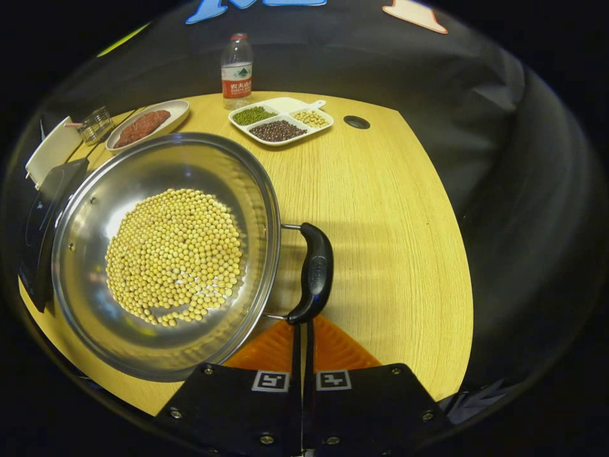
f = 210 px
I'd like the distance from the camera to the steel pot at (167,254).
[A] 351 mm
[B] 712 mm
[C] 173 mm
C
which is deeper point (450,221) or point (197,277)
[A] point (197,277)
[B] point (450,221)
B
Guess how far point (346,237) is from the lens.
[A] 334 mm
[B] 213 mm
B
Work out how far point (302,238) is from the camera's viewpoint.
[A] 367 mm
[B] 206 mm
[C] 655 mm
B
What's the distance to point (139,223) from the camera position?
[A] 183 mm
[B] 299 mm
[C] 112 mm
A
Say the depth of point (137,234).
[A] 102 mm
[B] 34 mm
[C] 59 mm
[D] 177 mm
D
Quick one: depth of point (314,191)?
[A] 763 mm
[B] 429 mm
[C] 241 mm
C
The steel pot at (167,254) and point (450,221): distance?
[A] 366 mm
[B] 179 mm
A
